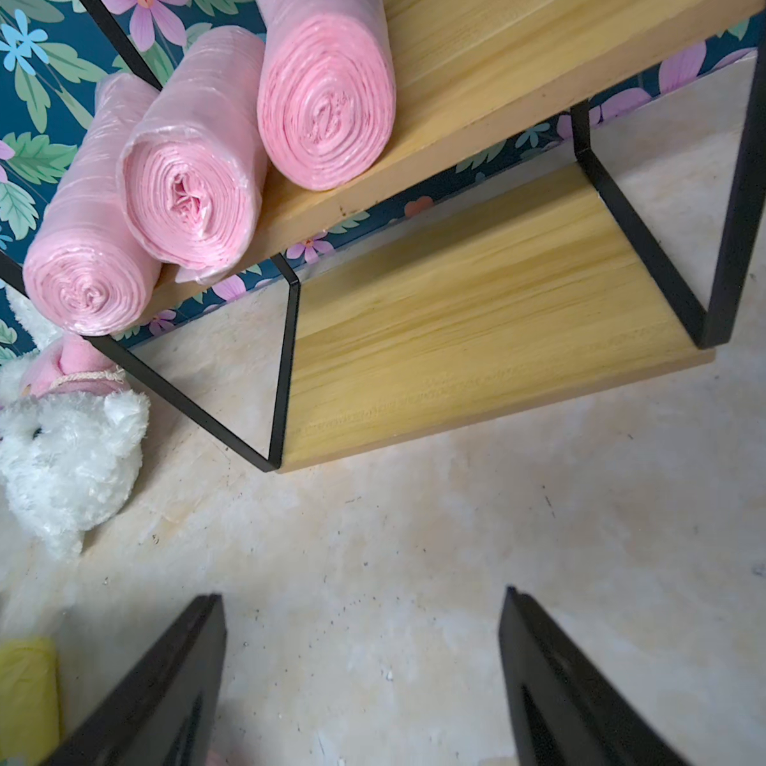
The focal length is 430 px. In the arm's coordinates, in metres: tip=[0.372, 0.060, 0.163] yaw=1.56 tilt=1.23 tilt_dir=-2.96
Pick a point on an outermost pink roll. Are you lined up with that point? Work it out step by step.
Outermost pink roll: pixel (327, 99)
Going straight down, the gripper lands at: (519, 703)
Gap right in the picture: about 0.015 m, after correcting for the viewing angle (in raw pixels, the point is left of the landing spot)
Gap up in the picture: about 0.126 m
Picture right, in the arm's axes = (cos(yaw), sin(yaw)) = (cos(1.56), sin(1.56)) = (0.011, 1.000)
Picture up, in the arm's axes = (-sin(yaw), cos(yaw)) = (-1.000, 0.011)
Move = gap right * picture right + gap up * picture up = 0.015 * (0.011, 1.000) + 0.126 * (-1.000, 0.011) = (-0.126, 0.016) m
Target = tip + move = (0.372, 0.060) + (-0.126, 0.016) = (0.246, 0.076) m
Length of the move = sqrt((-0.126)^2 + 0.016^2) = 0.127 m
Lined up (within 0.02 m)? 0.127 >= 0.02, so no
